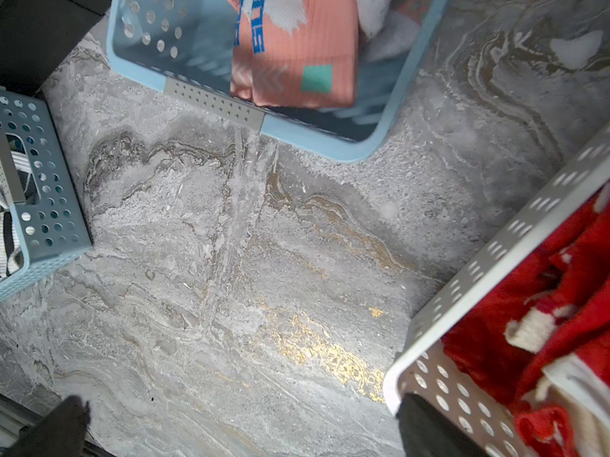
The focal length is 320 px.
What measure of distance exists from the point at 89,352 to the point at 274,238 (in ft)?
1.041

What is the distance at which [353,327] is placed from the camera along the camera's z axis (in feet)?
0.880

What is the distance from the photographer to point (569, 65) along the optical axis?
212 millimetres

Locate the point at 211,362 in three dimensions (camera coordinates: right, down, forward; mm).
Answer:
(-99, 131, 319)

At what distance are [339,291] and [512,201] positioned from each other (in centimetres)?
12.5

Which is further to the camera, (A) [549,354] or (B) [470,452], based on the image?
(A) [549,354]

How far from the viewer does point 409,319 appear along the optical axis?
0.833 ft

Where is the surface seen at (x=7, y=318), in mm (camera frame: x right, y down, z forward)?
(-496, 142, 451)

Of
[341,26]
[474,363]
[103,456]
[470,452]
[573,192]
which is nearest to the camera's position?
[470,452]

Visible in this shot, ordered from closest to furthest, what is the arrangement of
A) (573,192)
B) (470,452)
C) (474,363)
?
(470,452) < (573,192) < (474,363)

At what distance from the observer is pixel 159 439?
35.7cm

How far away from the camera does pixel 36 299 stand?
41.4cm

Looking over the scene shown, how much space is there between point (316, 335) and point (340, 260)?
6.5 cm

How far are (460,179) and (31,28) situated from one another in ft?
1.338

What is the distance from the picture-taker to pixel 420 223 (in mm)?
244

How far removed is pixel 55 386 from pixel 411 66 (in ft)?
1.902

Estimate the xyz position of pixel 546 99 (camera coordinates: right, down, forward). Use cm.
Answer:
(13.7, -7.0, 21.6)

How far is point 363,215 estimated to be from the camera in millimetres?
256

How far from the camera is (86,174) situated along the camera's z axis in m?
0.350

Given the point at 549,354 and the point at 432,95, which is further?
the point at 432,95

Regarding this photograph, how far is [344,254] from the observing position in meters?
0.264

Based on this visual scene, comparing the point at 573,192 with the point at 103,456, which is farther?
the point at 103,456

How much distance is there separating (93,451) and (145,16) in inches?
20.46
